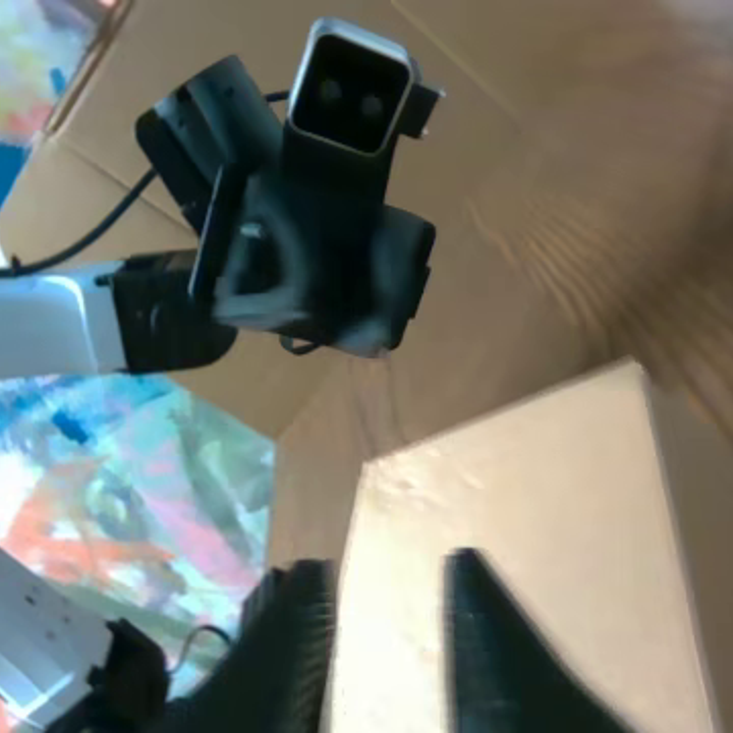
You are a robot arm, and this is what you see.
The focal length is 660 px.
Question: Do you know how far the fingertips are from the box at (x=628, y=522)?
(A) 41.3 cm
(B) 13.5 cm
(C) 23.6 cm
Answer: B

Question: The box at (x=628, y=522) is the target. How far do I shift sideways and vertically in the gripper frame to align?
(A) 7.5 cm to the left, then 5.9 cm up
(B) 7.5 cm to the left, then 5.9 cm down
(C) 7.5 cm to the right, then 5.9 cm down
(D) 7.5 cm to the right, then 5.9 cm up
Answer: C

